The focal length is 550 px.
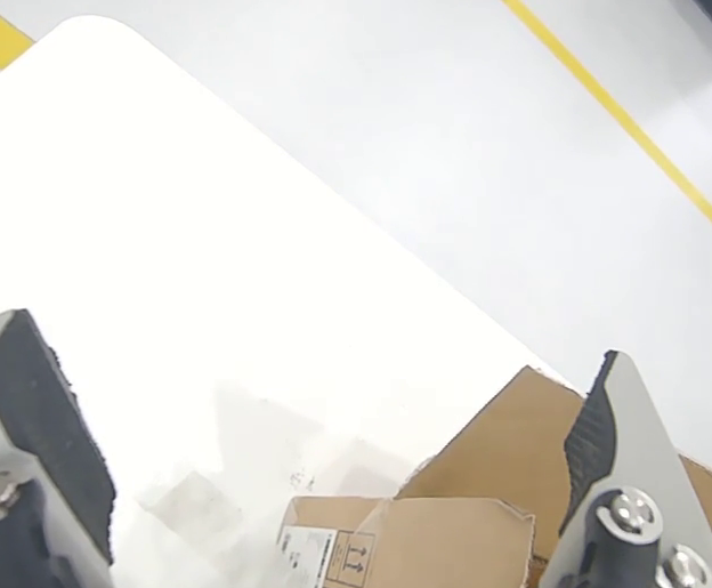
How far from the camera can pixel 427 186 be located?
61.92 inches

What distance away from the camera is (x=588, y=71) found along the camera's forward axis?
2.209m

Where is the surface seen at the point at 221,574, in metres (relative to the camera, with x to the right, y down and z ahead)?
(-0.107, 0.225, 0.417)

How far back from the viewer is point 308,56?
148.1 cm

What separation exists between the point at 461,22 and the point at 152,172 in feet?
5.517

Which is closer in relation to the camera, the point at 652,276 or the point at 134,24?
the point at 134,24

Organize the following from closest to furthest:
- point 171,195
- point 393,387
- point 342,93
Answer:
1. point 171,195
2. point 393,387
3. point 342,93

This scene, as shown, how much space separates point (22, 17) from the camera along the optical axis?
1100 mm

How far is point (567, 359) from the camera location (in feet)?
5.502

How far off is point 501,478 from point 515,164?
1.622 m

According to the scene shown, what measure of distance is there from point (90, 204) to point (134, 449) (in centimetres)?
20.8

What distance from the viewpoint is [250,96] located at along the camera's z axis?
1.348m

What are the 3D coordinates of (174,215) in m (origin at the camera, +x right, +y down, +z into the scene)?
(-0.164, -0.071, 0.489)

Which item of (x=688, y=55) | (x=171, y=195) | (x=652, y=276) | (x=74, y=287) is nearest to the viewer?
(x=74, y=287)

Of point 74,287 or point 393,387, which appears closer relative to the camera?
point 74,287

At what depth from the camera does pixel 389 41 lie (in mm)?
1662

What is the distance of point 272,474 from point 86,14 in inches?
46.26

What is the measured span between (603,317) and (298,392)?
158.1 cm

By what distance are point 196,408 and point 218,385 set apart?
0.027 meters

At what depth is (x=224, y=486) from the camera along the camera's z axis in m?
0.440

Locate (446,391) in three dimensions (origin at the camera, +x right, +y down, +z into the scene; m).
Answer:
(0.098, 0.104, 0.589)

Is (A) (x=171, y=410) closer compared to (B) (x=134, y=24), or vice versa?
(A) (x=171, y=410)

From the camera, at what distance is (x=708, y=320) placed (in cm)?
216.4
